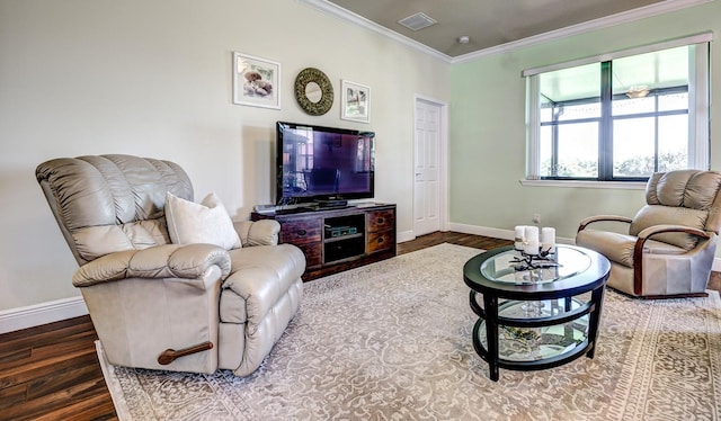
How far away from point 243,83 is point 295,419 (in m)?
2.77

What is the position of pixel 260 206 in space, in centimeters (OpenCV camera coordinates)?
(-95, -4, 336)

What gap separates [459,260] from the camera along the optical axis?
3.81 meters

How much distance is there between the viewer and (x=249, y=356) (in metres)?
1.63

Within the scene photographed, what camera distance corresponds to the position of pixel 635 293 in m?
2.60

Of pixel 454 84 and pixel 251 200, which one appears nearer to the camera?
pixel 251 200

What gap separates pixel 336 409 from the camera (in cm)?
145

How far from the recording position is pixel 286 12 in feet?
11.3

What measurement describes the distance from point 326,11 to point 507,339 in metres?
3.55

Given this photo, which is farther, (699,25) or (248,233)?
(699,25)

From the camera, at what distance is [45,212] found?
2338mm

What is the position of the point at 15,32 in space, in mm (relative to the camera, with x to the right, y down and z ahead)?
(-2134, -1104, 2176)

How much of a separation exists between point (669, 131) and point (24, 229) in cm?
582

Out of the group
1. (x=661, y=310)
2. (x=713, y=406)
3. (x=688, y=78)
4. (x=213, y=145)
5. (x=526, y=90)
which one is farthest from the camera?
(x=526, y=90)

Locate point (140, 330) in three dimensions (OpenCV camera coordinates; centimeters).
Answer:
(-101, 55, 162)

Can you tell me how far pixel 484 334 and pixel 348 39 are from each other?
11.2ft

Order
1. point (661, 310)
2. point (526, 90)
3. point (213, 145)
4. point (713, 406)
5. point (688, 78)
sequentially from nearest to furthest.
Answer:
point (713, 406) < point (661, 310) < point (213, 145) < point (688, 78) < point (526, 90)

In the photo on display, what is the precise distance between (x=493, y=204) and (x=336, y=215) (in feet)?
9.34

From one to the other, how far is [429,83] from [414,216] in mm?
1960

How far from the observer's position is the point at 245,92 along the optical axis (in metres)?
3.19

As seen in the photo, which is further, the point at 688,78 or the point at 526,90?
the point at 526,90

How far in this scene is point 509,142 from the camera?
4.93m

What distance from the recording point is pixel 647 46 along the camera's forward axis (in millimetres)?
3787
